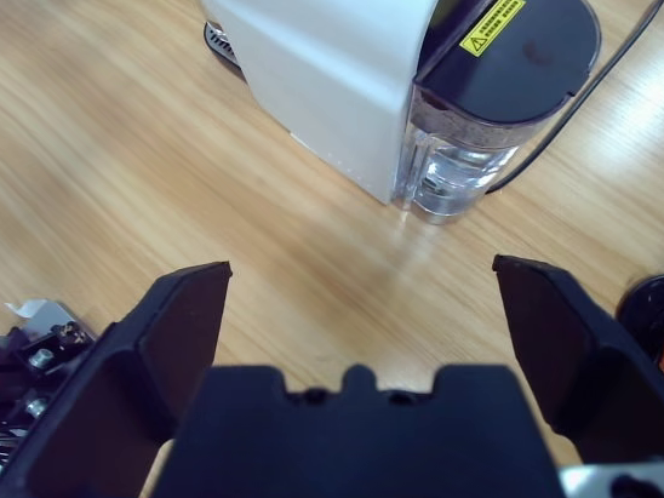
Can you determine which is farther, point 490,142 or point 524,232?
point 524,232

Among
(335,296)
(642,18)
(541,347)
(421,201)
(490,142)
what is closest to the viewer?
(541,347)

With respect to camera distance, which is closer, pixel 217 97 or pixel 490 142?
pixel 490 142

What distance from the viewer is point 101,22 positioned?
1.459 ft

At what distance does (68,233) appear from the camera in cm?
37.8

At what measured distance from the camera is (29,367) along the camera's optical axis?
299 millimetres

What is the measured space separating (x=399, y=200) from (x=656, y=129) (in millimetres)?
275

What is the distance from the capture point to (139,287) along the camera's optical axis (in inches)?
13.99

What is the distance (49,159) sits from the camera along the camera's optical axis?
40.3 centimetres

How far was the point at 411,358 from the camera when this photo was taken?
31.3 cm

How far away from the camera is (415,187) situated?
297 millimetres

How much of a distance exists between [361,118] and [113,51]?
0.344 m

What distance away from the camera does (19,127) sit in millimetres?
417

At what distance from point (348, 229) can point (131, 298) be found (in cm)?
21.7

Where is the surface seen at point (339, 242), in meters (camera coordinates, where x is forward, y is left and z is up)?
(0.349, -0.008, 0.006)

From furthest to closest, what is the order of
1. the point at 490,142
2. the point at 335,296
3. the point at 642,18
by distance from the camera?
the point at 642,18
the point at 335,296
the point at 490,142

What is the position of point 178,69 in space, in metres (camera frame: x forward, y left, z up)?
(0.417, 0.164, 0.192)

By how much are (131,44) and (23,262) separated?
0.856ft

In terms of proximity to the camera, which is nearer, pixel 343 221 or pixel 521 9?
pixel 521 9

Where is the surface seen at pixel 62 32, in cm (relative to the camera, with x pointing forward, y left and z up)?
(44.7, 30.9, 24.9)

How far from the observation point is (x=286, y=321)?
1.093 feet

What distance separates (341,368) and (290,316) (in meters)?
0.067

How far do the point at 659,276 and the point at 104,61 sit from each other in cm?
60.7
